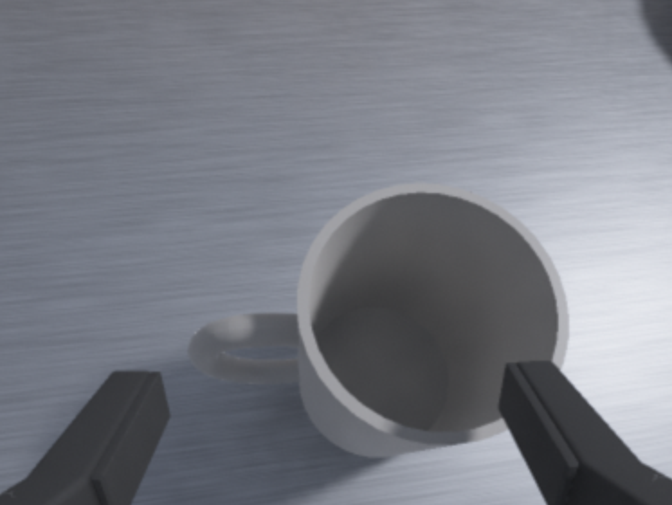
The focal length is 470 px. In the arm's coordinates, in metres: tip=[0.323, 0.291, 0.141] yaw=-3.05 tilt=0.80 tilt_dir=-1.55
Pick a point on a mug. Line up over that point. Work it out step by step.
Mug: pixel (404, 321)
Where the gripper would land if lowered vertically: (317, 431)
Gap right in the image ≈ 0.043 m
Gap up in the image ≈ 0.050 m
Image right, in the arm's axes = (cos(yaw), sin(yaw)) = (cos(-3.05), sin(-3.05)) = (-0.996, -0.091)
Image up, in the arm's axes = (-sin(yaw), cos(yaw)) = (0.091, -0.996)
Move = gap right · image right + gap up · image up = 0.043 · (-0.996, -0.091) + 0.050 · (0.091, -0.996) = (-0.038, -0.054) m
Target = tip + move = (0.323, 0.291) + (-0.038, -0.054) = (0.285, 0.237) m
Distance to move = √((-0.038)² + (-0.054)²) = 0.066 m
Already lined up (within 0.02 m)? 0.066 ≥ 0.02, so no
